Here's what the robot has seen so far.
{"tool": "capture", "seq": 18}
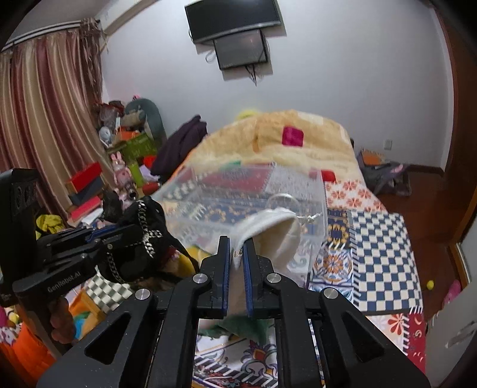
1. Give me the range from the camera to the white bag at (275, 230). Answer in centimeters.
The white bag at (275, 230) is at a depth of 13.1cm.
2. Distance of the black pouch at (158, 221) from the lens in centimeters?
Relative to the camera, the black pouch at (158, 221) sits at a depth of 16.3cm.
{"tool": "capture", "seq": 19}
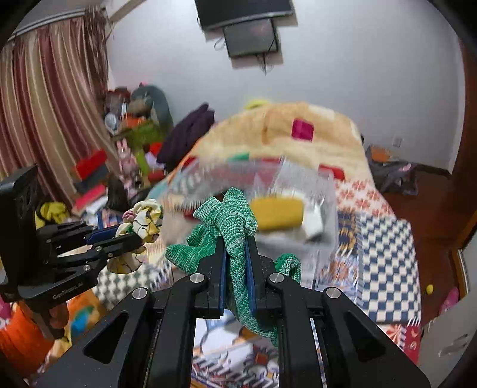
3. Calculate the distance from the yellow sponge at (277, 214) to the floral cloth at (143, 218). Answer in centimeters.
The estimated distance from the floral cloth at (143, 218) to the yellow sponge at (277, 214) is 14.2cm.
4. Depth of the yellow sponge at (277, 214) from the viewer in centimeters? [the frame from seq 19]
Relative to the camera, the yellow sponge at (277, 214) sits at a depth of 20.1cm.
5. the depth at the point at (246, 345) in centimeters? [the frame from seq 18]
In camera coordinates, the point at (246, 345) has a depth of 15.2cm.
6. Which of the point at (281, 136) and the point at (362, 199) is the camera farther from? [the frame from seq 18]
Of the point at (281, 136) and the point at (362, 199), the camera is farther from the point at (281, 136).
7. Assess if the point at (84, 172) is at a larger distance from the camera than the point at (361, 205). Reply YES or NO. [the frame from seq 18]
YES.
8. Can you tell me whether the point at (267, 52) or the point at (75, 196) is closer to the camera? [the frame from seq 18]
Out of the point at (267, 52) and the point at (75, 196), closest to the camera is the point at (75, 196).
